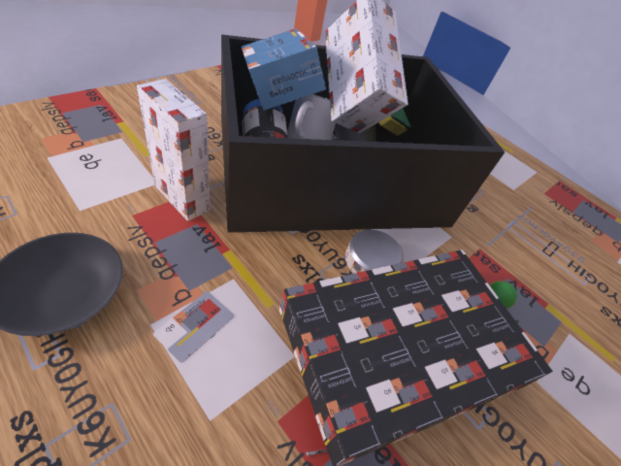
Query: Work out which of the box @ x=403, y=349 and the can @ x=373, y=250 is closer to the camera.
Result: the box
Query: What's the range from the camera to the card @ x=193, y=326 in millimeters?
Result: 462 millimetres
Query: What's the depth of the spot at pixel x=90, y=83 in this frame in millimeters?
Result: 2289 millimetres
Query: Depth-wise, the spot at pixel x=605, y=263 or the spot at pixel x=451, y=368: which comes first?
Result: the spot at pixel x=451, y=368
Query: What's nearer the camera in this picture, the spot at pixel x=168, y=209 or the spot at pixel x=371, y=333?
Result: the spot at pixel x=371, y=333
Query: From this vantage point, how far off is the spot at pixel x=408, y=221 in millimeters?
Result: 634 millimetres
